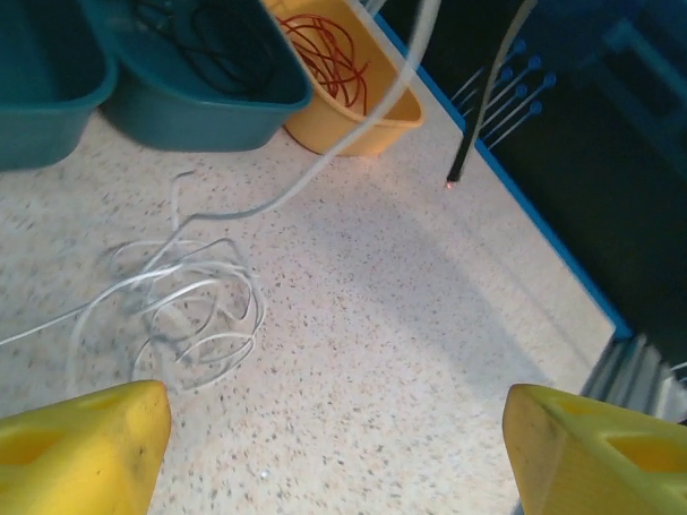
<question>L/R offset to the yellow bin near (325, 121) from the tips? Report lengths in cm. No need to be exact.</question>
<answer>Roughly 1 centimetre to the left for the yellow bin near (325, 121).</answer>
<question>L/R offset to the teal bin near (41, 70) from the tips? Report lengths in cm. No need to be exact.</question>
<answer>Roughly 20 centimetres to the left for the teal bin near (41, 70).</answer>
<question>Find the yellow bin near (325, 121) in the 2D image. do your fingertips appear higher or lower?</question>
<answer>In the 2D image, the fingertips appear lower than the yellow bin near (325, 121).</answer>
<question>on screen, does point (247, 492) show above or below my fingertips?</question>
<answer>Point (247, 492) appears below the fingertips in the frame.</answer>
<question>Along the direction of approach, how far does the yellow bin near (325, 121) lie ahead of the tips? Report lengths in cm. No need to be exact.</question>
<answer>Still 33 centimetres.</answer>
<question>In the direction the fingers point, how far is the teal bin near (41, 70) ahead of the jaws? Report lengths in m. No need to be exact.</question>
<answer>Approx. 0.25 metres.</answer>
